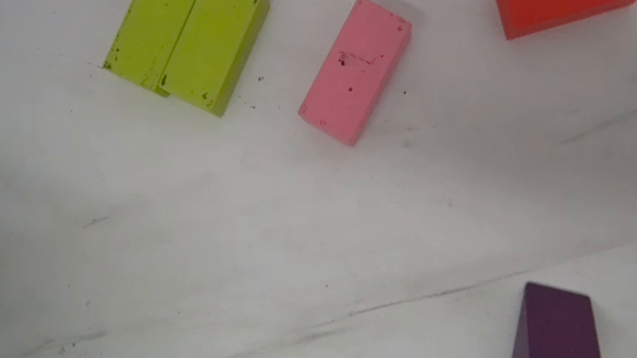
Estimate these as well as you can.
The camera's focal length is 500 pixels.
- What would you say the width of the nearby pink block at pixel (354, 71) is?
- 3.0 centimetres, roughly.
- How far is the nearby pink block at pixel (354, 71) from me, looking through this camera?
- About 23.0 centimetres from the camera.
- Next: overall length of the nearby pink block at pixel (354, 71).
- I'd put the nearby pink block at pixel (354, 71) at 6.1 centimetres.
